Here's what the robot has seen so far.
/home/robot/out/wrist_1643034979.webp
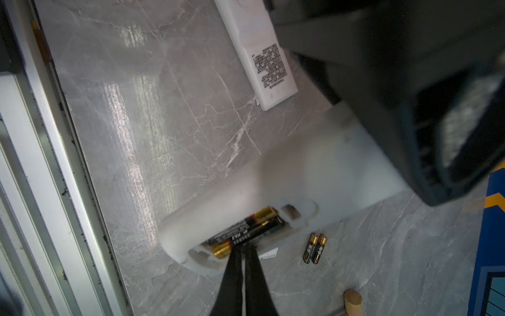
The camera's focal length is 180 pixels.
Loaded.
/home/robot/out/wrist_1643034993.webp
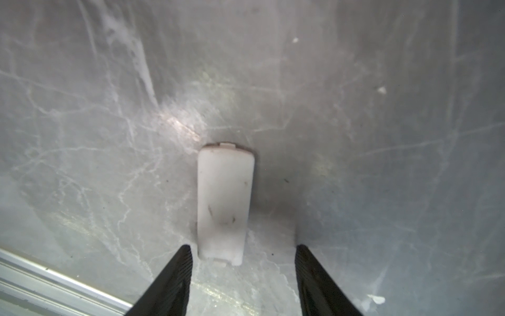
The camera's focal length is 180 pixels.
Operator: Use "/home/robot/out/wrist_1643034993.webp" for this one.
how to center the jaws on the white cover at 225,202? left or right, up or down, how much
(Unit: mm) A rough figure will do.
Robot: 9mm left / 31mm up
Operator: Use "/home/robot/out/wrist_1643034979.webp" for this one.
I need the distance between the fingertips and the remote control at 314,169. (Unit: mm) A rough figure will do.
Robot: Roughly 59mm
